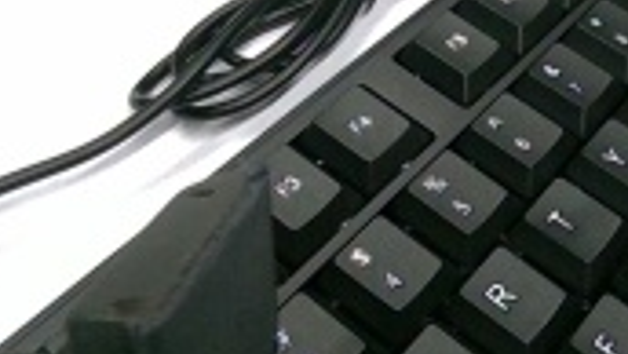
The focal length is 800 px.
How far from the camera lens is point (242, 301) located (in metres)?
0.086

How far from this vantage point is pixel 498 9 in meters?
0.165

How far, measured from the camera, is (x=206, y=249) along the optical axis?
0.257 feet

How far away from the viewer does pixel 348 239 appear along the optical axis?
138mm

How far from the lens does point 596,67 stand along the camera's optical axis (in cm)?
15.6

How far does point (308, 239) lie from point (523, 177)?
0.041 metres

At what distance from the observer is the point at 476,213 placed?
136 millimetres

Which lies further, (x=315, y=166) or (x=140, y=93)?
(x=140, y=93)

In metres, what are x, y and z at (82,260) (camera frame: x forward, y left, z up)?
(0.159, 0.043, -0.016)

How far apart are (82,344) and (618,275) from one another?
0.094m

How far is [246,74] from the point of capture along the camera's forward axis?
0.173 m

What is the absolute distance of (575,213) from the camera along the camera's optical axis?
136 mm

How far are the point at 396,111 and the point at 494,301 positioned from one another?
42 mm

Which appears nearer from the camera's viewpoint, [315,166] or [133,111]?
[315,166]

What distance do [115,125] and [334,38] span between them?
5.2 centimetres

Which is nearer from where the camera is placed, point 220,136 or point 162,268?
point 162,268

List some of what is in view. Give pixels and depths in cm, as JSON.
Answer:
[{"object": "letter keys", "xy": [575, 231], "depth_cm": 13.4}]

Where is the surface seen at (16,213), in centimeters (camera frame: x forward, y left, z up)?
(16.6, 5.6, -0.7)
